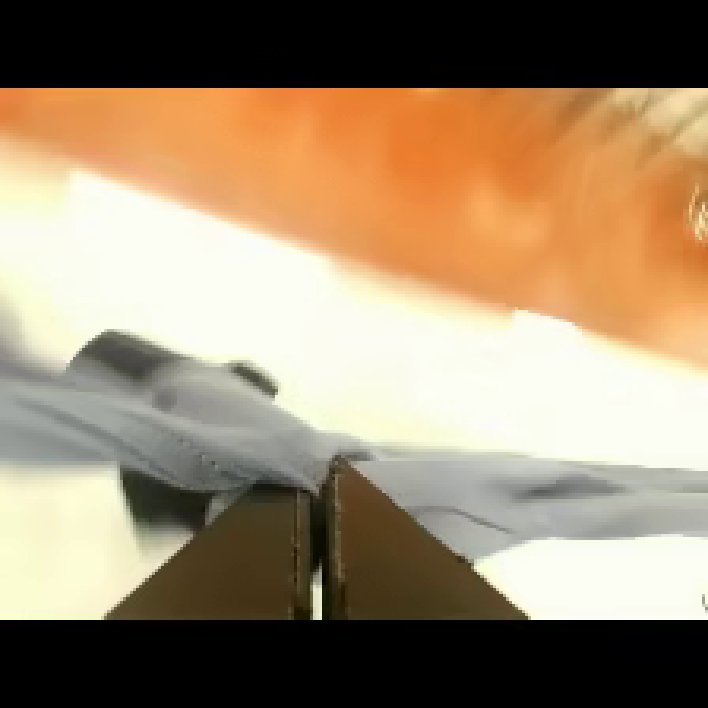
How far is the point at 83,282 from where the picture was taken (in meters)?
0.553

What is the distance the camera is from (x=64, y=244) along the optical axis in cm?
55.2

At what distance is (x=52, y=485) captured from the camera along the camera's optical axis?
51.4 cm

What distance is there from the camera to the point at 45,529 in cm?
50.4

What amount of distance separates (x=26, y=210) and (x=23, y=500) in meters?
0.205

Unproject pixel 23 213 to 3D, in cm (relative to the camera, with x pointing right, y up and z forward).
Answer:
(-21.8, 10.9, 54.0)

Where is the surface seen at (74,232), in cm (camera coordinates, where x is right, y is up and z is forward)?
(-18.8, 9.9, 55.8)

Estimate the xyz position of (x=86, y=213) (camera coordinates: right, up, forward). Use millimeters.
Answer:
(-180, 114, 564)

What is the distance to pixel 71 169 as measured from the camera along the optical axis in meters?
0.560

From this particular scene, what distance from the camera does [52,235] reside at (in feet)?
1.799

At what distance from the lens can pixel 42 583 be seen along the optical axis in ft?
1.621

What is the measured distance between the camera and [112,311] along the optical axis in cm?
56.1

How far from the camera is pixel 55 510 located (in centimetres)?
51.1
